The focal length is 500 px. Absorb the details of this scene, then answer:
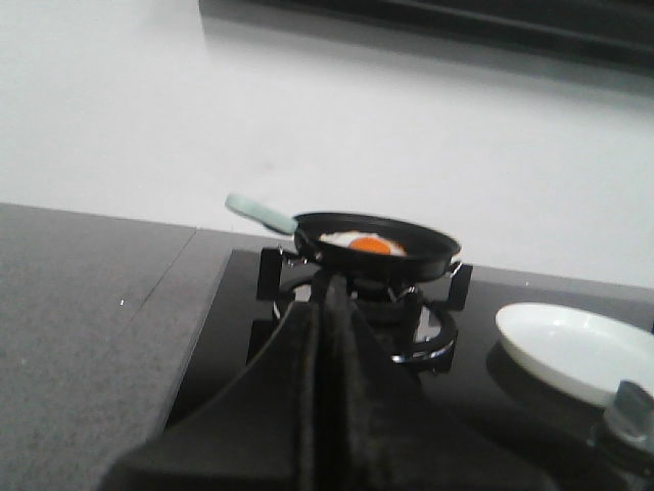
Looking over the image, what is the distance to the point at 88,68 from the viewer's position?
2.223 ft

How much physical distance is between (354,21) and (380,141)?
16.6 centimetres

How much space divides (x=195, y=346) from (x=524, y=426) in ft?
0.821

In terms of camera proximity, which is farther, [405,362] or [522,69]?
[522,69]

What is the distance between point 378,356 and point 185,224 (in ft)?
2.252

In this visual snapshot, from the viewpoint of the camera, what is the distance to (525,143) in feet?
2.445

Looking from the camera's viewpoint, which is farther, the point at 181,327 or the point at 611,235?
the point at 611,235

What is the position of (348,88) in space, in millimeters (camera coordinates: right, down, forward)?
(30, -189, 707)

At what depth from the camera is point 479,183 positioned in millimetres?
757

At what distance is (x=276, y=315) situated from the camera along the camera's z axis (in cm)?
46.4

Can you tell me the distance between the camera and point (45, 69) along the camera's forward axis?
2.213ft

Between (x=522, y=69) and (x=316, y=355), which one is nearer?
(x=316, y=355)

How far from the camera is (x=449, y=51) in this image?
702mm

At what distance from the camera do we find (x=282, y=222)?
1.320 ft

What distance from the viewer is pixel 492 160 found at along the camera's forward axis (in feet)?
2.456

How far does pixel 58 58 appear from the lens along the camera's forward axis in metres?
0.672

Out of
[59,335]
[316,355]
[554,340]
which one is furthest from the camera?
[554,340]

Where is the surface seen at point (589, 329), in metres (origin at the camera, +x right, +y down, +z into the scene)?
(0.273, 0.112, 0.528)

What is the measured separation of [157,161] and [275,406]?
69.5 cm

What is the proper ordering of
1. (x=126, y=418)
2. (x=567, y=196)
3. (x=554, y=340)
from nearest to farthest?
(x=126, y=418)
(x=554, y=340)
(x=567, y=196)

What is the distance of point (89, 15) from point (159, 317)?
0.446m

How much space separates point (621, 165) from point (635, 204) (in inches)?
2.68

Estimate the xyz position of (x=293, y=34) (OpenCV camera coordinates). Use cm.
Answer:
(-4.6, -25.5, 68.2)
